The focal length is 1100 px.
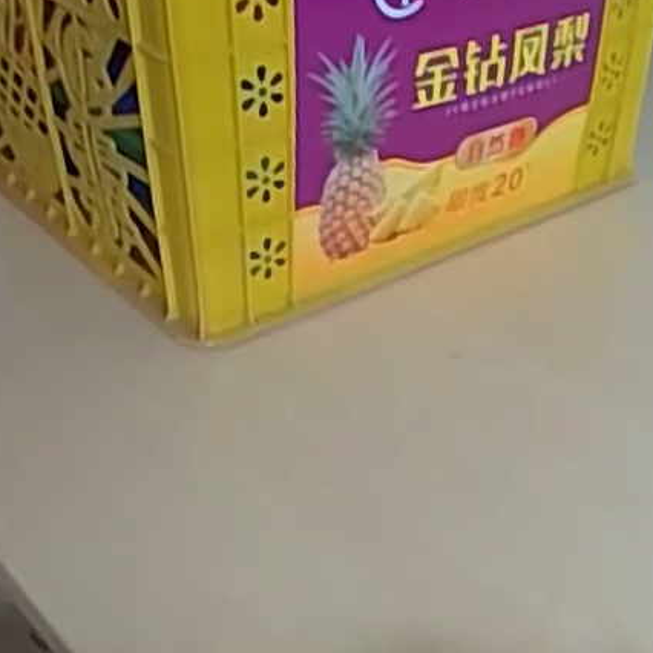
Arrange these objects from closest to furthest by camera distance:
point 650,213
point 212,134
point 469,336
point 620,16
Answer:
point 212,134 → point 469,336 → point 620,16 → point 650,213

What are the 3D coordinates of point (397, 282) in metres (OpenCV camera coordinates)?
(0.055, -0.033, 0.848)

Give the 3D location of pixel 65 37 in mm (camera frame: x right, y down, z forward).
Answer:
(-177, -197, 784)

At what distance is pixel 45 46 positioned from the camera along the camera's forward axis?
2.703 feet

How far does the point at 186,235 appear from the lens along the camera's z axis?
0.745 m

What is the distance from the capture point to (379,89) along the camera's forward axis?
73.7 cm

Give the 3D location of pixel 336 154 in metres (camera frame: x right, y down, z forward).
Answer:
(0.008, -0.116, 0.751)

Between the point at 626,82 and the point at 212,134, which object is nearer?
the point at 212,134

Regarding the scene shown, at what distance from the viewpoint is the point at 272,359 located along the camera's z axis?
0.748m

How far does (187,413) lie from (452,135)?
11.28 inches

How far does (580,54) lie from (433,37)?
6.79 inches

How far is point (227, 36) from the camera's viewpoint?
2.200 feet

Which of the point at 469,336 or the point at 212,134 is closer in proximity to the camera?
the point at 212,134

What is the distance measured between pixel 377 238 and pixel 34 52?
285 millimetres

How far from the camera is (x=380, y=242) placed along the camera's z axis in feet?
2.702

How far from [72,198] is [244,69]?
25.3 centimetres

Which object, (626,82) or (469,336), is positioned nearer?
(469,336)

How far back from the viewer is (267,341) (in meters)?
0.765

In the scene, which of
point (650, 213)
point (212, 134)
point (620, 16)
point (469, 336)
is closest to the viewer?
point (212, 134)

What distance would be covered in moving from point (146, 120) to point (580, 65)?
14.32 inches

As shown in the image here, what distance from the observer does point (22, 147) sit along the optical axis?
0.929 meters

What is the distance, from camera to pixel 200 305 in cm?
76.3

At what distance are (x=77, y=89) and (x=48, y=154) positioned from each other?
0.390ft
